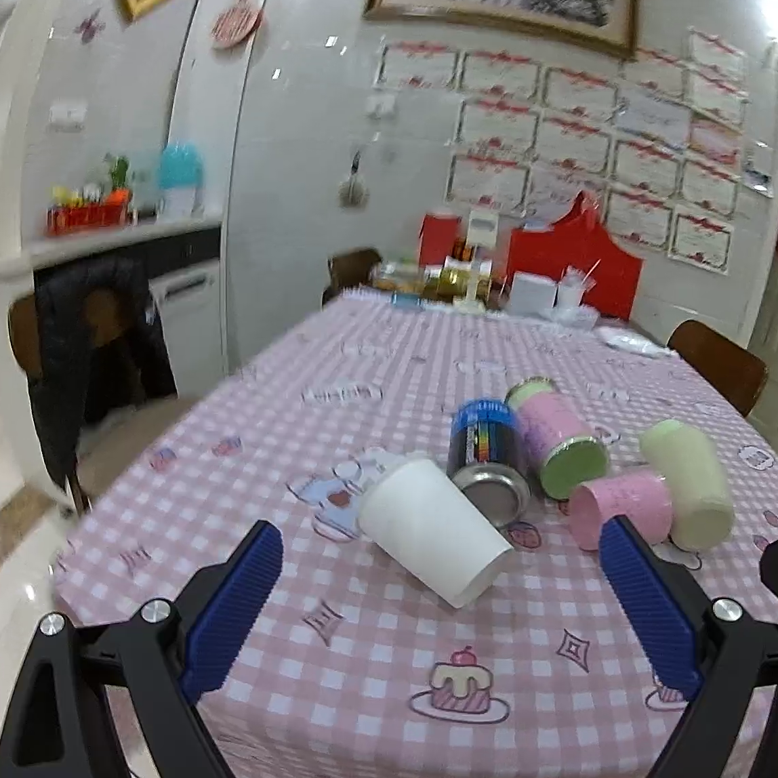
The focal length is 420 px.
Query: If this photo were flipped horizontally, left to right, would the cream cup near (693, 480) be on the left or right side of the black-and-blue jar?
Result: left
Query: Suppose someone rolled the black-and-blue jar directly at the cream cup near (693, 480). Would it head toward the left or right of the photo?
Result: right
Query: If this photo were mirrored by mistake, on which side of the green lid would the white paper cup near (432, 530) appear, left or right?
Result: right
